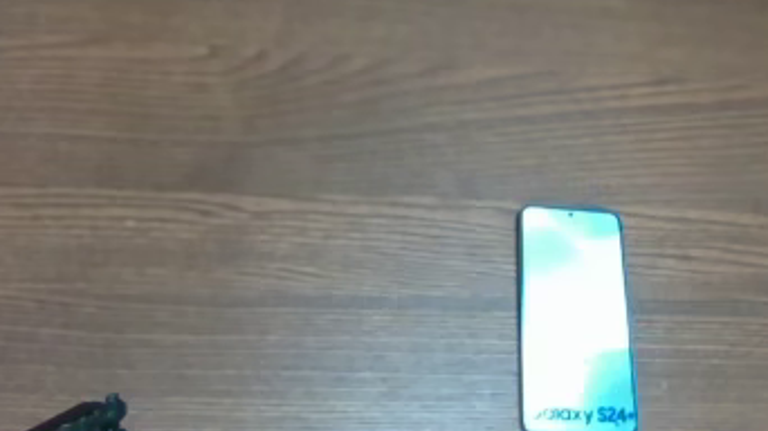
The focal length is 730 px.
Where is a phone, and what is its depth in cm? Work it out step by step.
Pixel: (578, 362)
Edges: (519, 324), (629, 320)
Size in pixels = sqrt((629 - 519)^2 + (324 - 320)^2) = 110 px
Real size: about 7.7 cm
Distance = focal length * real size / size in pixels = 730 * 7.7 / 110 = 51.1 cm
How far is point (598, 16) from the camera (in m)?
0.62
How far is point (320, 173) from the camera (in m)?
0.51
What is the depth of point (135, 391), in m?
0.43
